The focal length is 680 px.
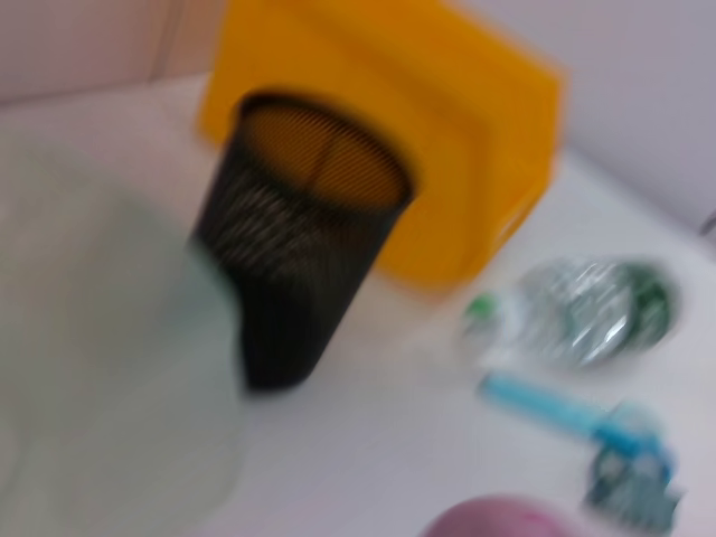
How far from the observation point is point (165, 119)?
451mm

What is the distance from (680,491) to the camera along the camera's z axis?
38.3 centimetres

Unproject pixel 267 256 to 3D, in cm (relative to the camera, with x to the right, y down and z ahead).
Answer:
(-3.4, -0.6, 28.4)

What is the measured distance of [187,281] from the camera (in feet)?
0.899

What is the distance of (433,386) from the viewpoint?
1.190 feet

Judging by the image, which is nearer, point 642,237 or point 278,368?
point 278,368

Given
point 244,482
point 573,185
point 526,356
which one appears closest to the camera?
point 244,482

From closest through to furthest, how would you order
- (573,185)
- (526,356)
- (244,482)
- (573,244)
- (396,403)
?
(244,482)
(396,403)
(526,356)
(573,244)
(573,185)

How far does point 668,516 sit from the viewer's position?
34.6cm

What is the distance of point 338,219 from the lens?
268mm

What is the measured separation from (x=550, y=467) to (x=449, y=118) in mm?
189

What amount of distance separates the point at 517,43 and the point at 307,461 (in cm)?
60.0

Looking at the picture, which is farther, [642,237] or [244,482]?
[642,237]

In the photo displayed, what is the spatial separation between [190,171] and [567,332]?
24.1 cm

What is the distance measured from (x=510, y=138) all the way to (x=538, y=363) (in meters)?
0.160

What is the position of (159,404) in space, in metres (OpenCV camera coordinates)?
(-0.073, 0.051, 0.262)

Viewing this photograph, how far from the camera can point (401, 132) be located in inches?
14.83

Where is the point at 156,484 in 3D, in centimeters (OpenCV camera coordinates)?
(-6.9, 7.6, 24.6)

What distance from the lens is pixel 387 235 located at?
28.7cm

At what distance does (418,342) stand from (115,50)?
26.3 cm

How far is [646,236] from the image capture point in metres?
0.647

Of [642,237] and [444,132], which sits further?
[642,237]

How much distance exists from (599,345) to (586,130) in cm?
43.0
